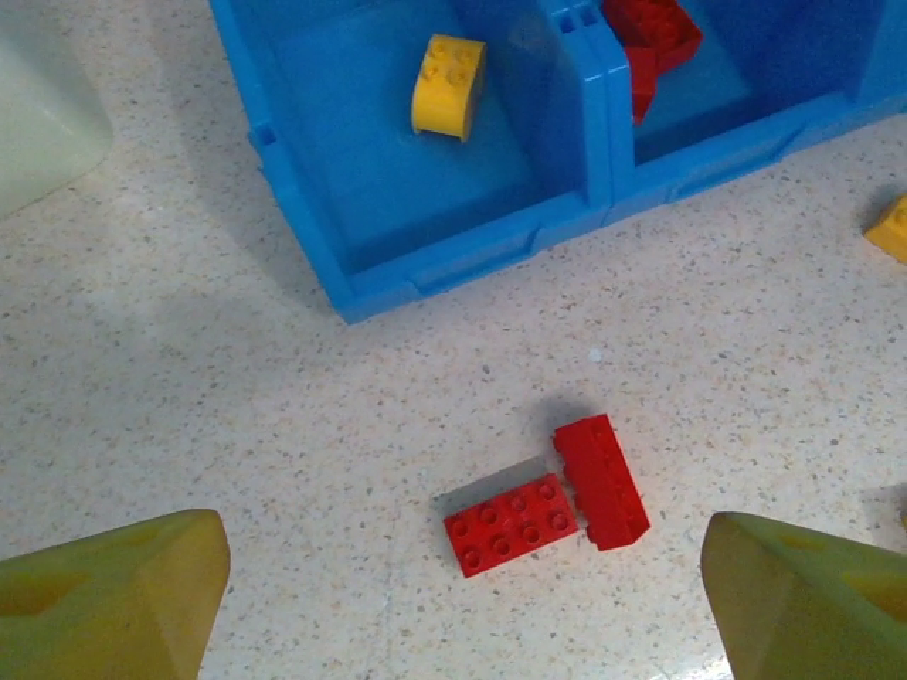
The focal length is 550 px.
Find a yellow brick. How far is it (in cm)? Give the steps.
Location: (451, 74)
Endpoints: (440, 132), (457, 39)
Size in the image = √((457 - 440)² + (132 - 39)²) = 95 px
Physical size ≈ 5.6 cm
Depth = focal length · physical size / size in the image = 550 · 5.6 / 95 = 32.4 cm
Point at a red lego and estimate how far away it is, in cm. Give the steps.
Location: (530, 516)
Endpoints: (454, 549), (567, 500)
Size in the image = √((567 - 454)² + (549 - 500)²) = 123 px
Physical size ≈ 6.3 cm
Depth = focal length · physical size / size in the image = 550 · 6.3 / 123 = 28.2 cm
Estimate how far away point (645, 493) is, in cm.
30.1
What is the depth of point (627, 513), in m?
0.274
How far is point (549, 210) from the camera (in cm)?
28.4
